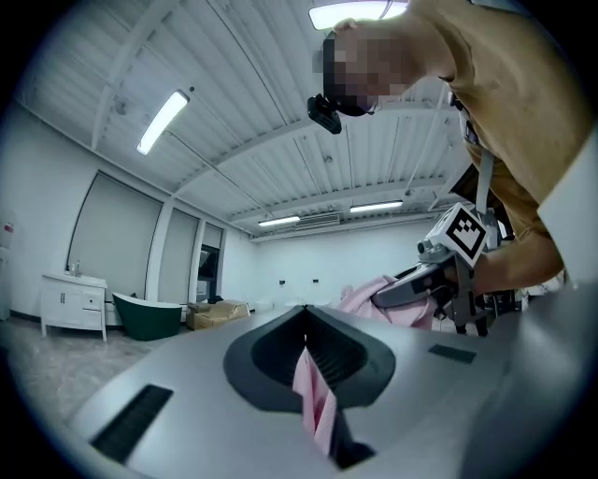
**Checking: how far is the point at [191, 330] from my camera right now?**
6.6 ft.

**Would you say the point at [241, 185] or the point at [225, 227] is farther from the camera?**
The point at [225, 227].

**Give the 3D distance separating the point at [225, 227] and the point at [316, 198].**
9.1 ft.

